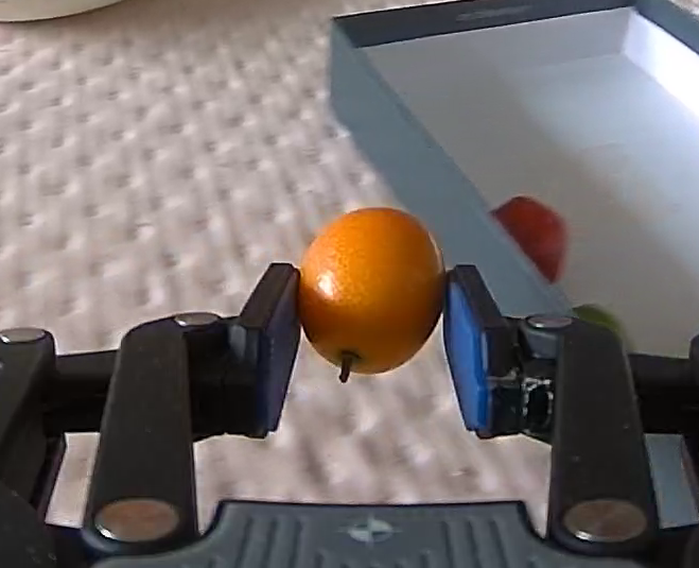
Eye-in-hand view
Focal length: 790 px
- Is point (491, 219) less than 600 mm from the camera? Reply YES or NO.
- YES
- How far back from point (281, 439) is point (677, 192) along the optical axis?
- Along the optical axis, point (677, 192) is offset behind point (281, 439) by 84 mm.
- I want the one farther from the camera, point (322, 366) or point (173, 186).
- Depth comparison of point (322, 366) and point (173, 186): the farther is point (173, 186).
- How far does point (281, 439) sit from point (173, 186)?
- The straight-line distance between point (173, 186) and point (281, 439) is 117 mm.
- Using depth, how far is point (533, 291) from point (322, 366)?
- The actual distance between point (533, 291) and point (322, 366) is close to 68 mm.
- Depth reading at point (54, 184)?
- The distance from the camera to point (54, 184) is 287 mm.
